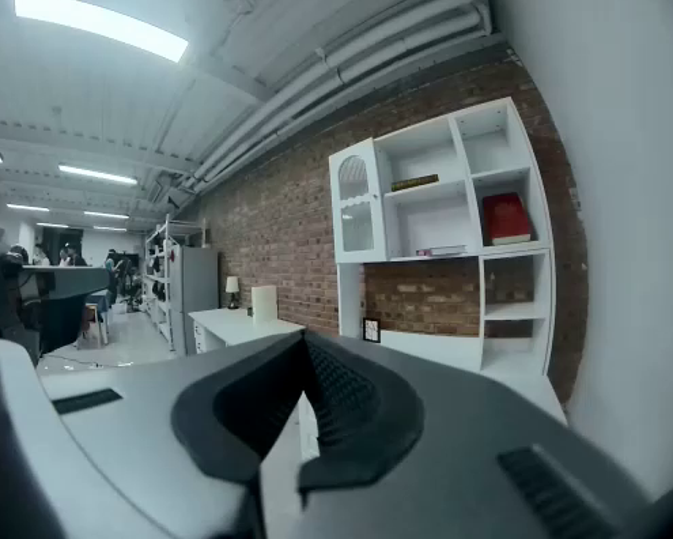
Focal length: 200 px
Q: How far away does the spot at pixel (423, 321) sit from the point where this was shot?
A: 1.22 metres
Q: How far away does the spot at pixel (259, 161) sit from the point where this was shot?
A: 2.07 metres
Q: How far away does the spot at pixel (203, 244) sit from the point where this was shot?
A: 2.81 metres
